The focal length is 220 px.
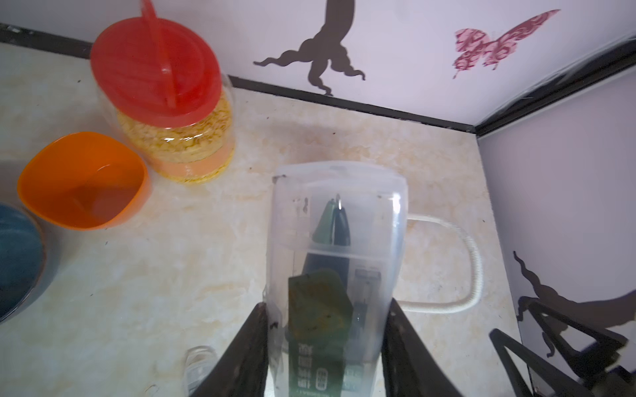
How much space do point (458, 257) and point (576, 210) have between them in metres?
0.311

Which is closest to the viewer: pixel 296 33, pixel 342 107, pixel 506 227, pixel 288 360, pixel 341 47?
pixel 288 360

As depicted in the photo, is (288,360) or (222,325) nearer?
(288,360)

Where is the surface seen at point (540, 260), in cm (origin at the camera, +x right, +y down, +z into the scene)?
(62.0, 18.1, 62.2)

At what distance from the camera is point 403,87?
1.815 ft

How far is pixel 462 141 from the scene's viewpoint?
677 mm

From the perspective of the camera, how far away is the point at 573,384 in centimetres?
20.2

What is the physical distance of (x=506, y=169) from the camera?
2.316 feet

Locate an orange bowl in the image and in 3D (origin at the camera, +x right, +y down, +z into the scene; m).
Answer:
(81, 179), at (-0.342, -0.016, 0.319)

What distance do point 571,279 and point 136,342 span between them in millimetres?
938

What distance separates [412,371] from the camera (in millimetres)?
65

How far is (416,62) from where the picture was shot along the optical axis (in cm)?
48.4

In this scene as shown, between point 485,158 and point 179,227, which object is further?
point 485,158

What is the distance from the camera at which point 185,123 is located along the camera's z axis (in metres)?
0.229

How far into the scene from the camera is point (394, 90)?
0.556m

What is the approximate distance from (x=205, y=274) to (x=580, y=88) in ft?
3.011

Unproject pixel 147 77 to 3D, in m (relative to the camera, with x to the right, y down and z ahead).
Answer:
(-0.155, -0.096, 0.200)

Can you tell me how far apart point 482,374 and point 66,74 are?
0.985m
